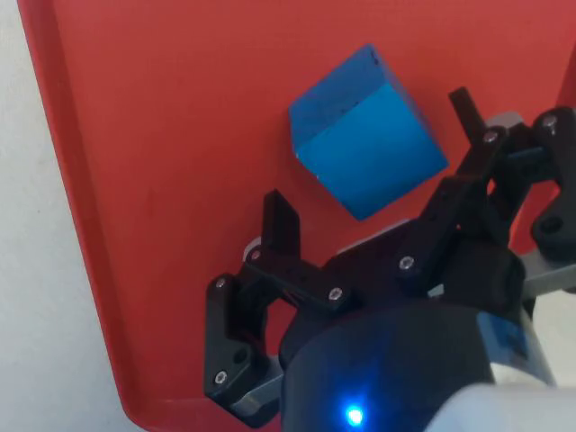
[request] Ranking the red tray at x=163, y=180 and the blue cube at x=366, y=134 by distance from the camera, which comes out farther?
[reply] Looks like the red tray.
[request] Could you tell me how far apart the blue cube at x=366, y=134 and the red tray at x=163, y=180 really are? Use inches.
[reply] ~4.9 in
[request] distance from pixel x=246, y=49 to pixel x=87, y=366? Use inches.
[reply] The distance is about 9.8 in.
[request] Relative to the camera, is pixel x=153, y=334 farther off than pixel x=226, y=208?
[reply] yes
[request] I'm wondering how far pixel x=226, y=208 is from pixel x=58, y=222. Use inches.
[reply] Approximately 3.7 in.
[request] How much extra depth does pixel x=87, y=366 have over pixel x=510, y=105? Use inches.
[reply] About 4.1 in.
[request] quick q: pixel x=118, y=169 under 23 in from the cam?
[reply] yes
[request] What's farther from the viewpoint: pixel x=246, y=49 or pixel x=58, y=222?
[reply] Pixel x=58, y=222 is the farther one.
